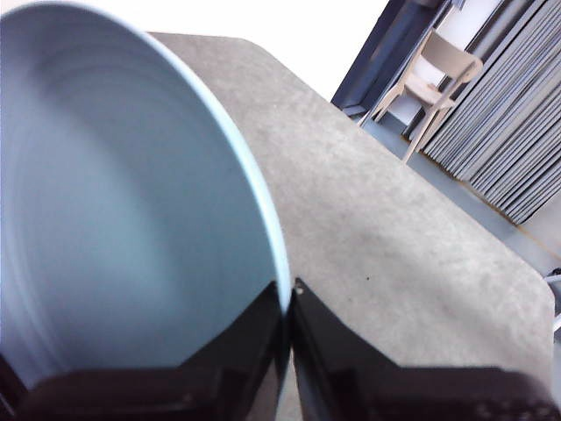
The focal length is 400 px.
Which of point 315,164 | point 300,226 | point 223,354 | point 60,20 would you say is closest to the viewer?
point 223,354

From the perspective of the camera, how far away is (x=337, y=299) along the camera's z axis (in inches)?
16.93

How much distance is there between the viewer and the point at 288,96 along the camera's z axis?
775mm

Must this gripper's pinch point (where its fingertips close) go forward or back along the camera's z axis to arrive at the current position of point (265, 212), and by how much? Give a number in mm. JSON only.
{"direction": "back", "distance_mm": 21}

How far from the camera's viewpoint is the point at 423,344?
17.53 inches

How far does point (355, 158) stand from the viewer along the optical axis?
71.4cm

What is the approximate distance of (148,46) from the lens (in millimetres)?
126

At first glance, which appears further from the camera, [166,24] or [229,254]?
[166,24]

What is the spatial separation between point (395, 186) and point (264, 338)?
0.656 meters

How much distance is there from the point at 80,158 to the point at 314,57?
1.237 meters

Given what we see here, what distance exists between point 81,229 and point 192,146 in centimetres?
7.5

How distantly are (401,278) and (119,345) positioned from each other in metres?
0.406

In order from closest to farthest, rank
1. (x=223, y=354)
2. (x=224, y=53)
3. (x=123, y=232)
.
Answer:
(x=223, y=354) → (x=123, y=232) → (x=224, y=53)

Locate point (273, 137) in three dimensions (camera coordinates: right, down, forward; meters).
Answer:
(-0.022, -0.116, 0.624)

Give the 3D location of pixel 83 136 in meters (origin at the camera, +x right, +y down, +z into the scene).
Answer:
(-0.085, -0.031, 0.167)

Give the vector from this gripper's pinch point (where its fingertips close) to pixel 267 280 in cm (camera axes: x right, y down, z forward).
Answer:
(-0.6, -0.4, 0.1)

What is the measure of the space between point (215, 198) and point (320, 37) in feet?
4.053

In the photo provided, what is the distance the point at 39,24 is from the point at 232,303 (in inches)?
4.83

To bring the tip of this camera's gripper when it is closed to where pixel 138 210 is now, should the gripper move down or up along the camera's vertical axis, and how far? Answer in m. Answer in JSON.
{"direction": "up", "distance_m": 0.027}

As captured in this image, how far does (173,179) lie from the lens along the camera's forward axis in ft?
0.497

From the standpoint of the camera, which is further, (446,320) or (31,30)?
(446,320)

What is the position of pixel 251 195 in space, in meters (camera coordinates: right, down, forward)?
(-0.011, -0.005, 0.119)

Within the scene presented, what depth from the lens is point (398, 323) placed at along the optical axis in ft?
1.475

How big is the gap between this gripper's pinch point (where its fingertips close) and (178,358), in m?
0.063

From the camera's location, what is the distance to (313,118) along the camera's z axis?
755 millimetres

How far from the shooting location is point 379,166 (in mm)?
741

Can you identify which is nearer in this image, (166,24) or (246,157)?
(246,157)
